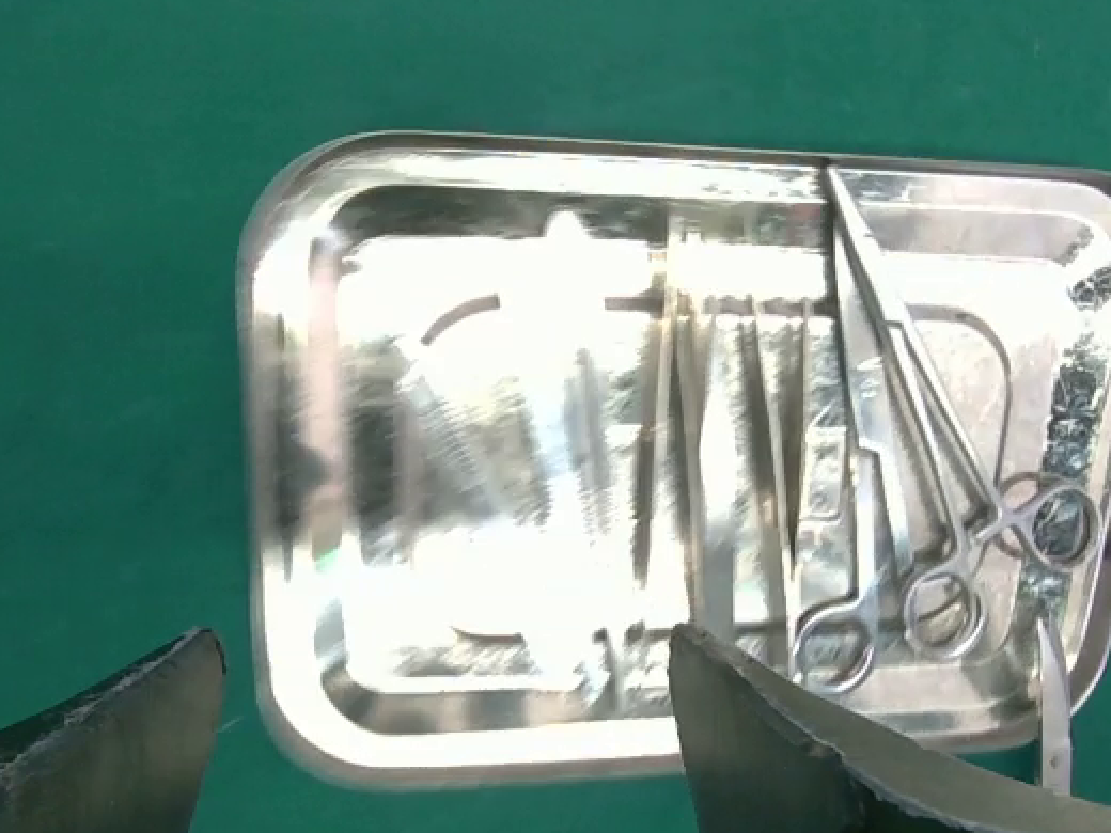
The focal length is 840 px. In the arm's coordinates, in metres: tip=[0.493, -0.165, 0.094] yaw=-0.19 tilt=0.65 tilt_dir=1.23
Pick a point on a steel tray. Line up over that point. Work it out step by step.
Steel tray: at (409, 584)
Spot straight below the gripper: (425, 536)
Gap right in the image ≈ -0.005 m
Gap up in the image ≈ -0.013 m
Image right, in the arm's axes = (cos(yaw), sin(yaw)) = (cos(-0.19), sin(-0.19)) = (0.982, -0.189)
Image up, in the arm's axes = (-sin(yaw), cos(yaw)) = (0.189, 0.982)
Move = gap right × image right + gap up × image up = -0.005 × (0.982, -0.189) + (-0.013) × (0.189, 0.982) = (-0.007, -0.012) m
New position = tip + move = (0.493, -0.165) + (-0.007, -0.012) = (0.486, -0.177) m
Length of the move = √((-0.007)² + (-0.012)²) = 0.014 m
Lined up before the move (within 0.02 m)? 0.014 < 0.02, so yes
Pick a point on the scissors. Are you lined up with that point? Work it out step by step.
Scissors: at (1065, 498)
Spot straight below the gripper: (425, 536)
Gap right in the image ≈ 0.189 m
Gap up in the image ≈ 0.006 m
Image right, in the arm's axes = (cos(yaw), sin(yaw)) = (cos(-0.19), sin(-0.19)) = (0.982, -0.189)
Image up, in the arm's axes = (-sin(yaw), cos(yaw)) = (0.189, 0.982)
Move = gap right × image right + gap up × image up = 0.189 × (0.982, -0.189) + 0.006 × (0.189, 0.982) = (0.187, -0.030) m
New position = tip + move = (0.493, -0.165) + (0.187, -0.030) = (0.680, -0.195) m
Length of the move = √(0.187² + (-0.030)²) = 0.189 m
Lined up (within 0.02 m)? 0.189 ≥ 0.02, so no
